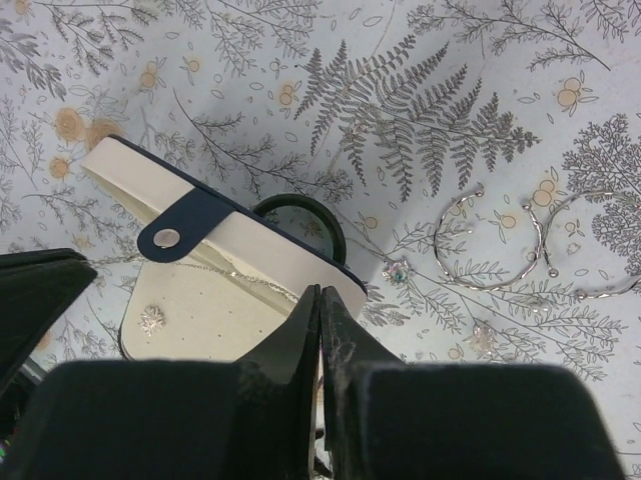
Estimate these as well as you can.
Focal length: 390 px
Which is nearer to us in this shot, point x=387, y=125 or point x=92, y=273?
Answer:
point x=92, y=273
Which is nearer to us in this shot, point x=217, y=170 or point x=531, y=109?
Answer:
point x=531, y=109
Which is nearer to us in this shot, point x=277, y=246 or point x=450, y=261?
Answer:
point x=277, y=246
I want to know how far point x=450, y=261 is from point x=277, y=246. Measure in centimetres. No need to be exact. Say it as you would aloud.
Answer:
fourteen centimetres
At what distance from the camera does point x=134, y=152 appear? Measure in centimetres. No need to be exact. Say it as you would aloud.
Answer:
eighteen centimetres
